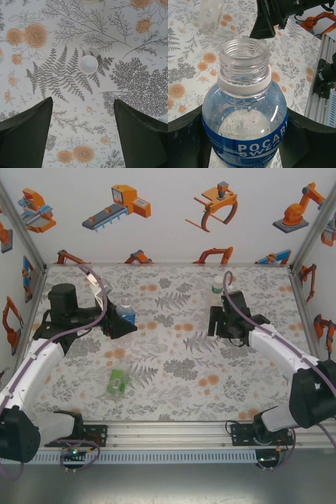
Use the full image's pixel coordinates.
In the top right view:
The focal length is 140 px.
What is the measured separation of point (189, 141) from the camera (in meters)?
0.073

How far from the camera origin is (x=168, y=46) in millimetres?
398

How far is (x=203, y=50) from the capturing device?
438mm

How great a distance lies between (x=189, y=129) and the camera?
0.074 meters

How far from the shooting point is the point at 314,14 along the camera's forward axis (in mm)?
721

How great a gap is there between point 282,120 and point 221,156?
50mm

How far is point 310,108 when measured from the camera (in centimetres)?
50.6

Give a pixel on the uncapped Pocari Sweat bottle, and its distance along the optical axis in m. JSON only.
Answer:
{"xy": [244, 99], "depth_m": 0.083}

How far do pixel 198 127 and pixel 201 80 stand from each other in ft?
1.071

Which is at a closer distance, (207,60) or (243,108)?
(243,108)

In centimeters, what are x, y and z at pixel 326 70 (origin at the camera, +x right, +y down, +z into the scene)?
(29.6, -5.5, 56.5)

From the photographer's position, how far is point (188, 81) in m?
0.375

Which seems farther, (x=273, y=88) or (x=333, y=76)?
(x=333, y=76)

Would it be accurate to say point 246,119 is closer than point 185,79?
Yes

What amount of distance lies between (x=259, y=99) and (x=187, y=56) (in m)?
0.391

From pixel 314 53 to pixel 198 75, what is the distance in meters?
0.540

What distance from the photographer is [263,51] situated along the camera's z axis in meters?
0.078

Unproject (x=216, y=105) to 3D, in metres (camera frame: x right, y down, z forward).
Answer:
(-0.024, 0.015, 0.090)
